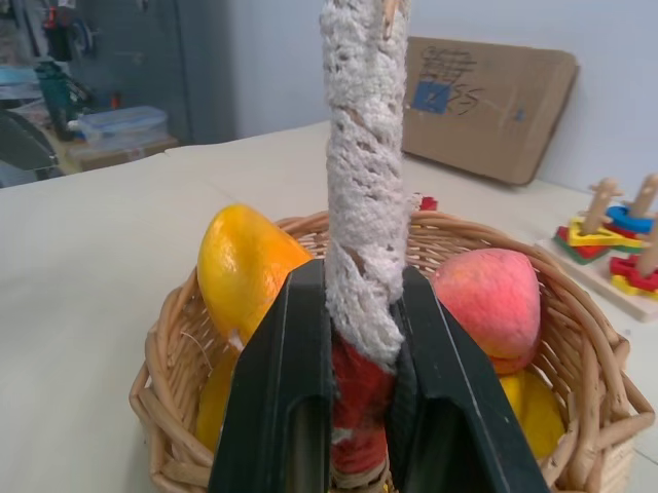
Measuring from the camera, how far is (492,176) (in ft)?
1.95

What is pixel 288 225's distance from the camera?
253 mm

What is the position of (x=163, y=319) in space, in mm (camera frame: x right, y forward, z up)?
(-75, 190, -35)

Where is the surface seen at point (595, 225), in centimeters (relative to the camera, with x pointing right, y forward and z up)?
(27.6, 40.8, 2.0)

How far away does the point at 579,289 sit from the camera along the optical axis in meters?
0.20

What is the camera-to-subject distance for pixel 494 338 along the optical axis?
0.660 feet

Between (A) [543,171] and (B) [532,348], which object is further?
(A) [543,171]

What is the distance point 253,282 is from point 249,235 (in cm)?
2.6

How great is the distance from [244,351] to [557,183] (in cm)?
67.9

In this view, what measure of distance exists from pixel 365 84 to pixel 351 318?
0.04 metres

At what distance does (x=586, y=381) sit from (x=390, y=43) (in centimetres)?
15.3

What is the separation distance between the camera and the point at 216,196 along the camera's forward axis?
0.54 m

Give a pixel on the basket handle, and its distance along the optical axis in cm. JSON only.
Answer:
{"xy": [362, 153], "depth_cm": 6.5}

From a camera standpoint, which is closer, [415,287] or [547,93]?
[415,287]

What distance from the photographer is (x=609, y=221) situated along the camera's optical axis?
0.40 m

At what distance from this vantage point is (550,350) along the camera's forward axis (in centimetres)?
21.4

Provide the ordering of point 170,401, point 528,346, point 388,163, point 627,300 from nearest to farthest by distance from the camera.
point 388,163 → point 170,401 → point 528,346 → point 627,300

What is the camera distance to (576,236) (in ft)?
1.34
